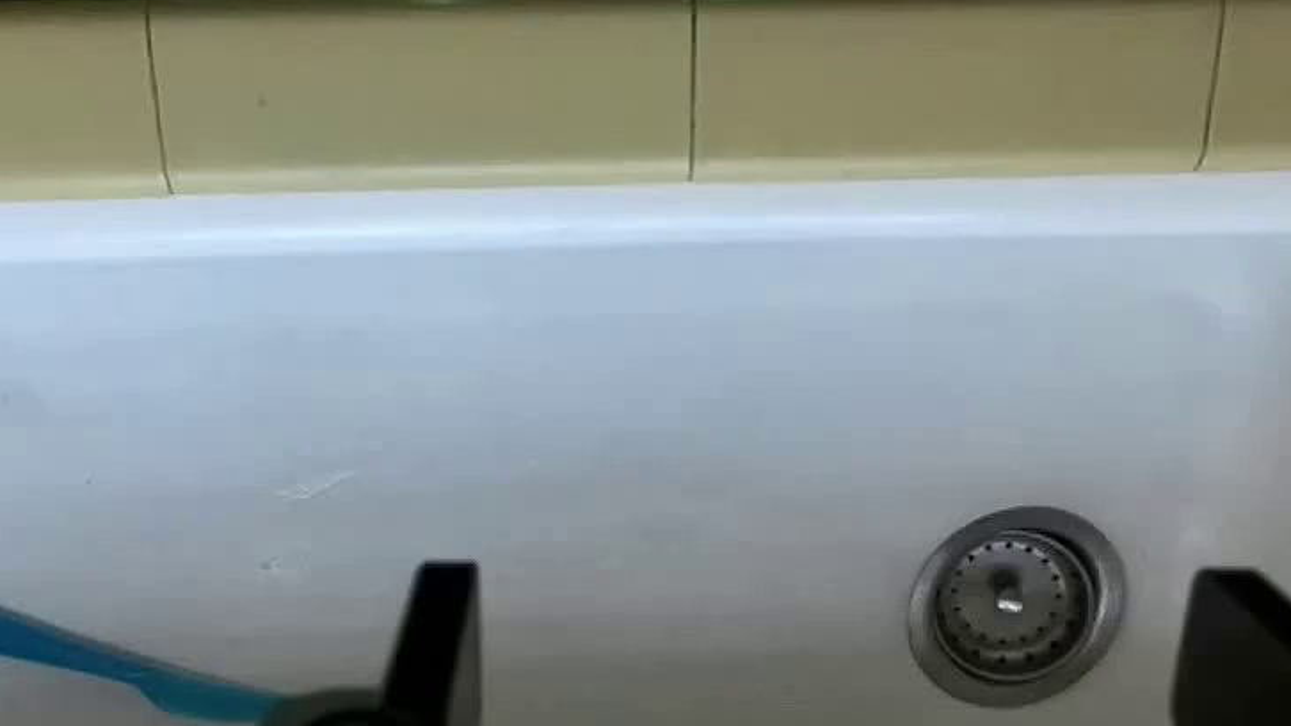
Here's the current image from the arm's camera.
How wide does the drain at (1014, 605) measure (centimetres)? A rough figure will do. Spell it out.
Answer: eleven centimetres
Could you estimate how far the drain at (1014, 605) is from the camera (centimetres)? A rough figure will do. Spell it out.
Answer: sixty-six centimetres
